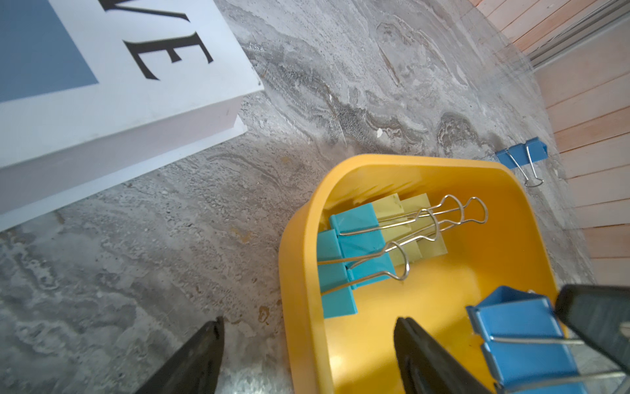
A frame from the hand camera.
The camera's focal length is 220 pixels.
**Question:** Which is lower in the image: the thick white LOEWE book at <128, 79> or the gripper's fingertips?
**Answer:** the gripper's fingertips

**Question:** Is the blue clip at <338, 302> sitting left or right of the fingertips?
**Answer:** right

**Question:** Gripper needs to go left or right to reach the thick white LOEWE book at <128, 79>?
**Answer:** left

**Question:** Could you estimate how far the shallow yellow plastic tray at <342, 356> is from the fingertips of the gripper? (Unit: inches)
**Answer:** 2.8 in

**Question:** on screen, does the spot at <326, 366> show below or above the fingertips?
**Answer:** below

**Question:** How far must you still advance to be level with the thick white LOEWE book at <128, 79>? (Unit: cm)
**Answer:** 3.6 cm

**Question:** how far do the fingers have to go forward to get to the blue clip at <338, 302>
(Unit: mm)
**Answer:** 31 mm

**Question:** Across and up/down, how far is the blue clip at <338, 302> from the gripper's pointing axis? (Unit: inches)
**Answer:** 0.6 in to the right and 1.0 in down

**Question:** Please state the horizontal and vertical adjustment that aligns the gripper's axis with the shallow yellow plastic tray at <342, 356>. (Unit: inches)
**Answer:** 0.8 in to the right and 2.6 in down

